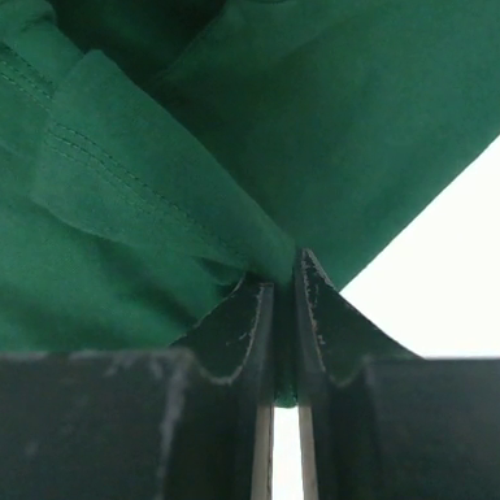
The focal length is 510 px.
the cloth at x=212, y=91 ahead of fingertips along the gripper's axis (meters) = 0.055
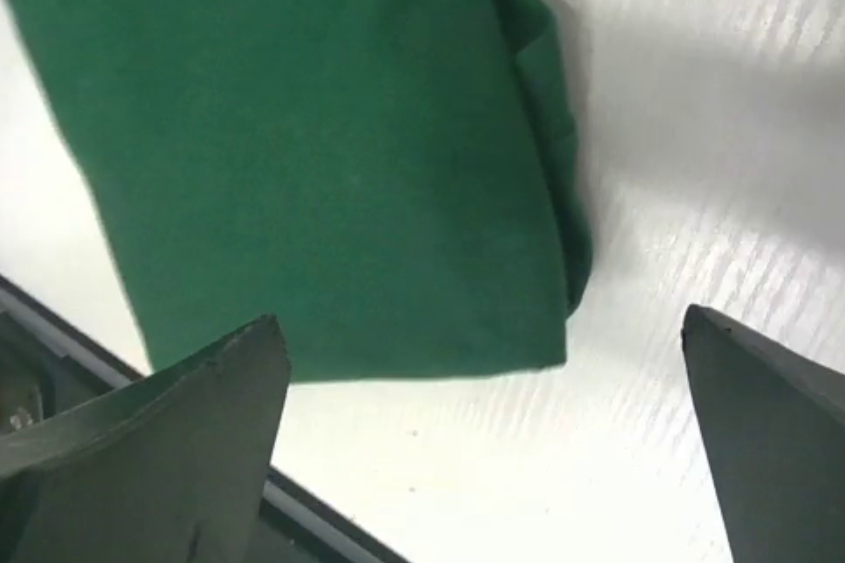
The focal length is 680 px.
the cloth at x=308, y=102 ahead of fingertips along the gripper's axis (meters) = 0.099
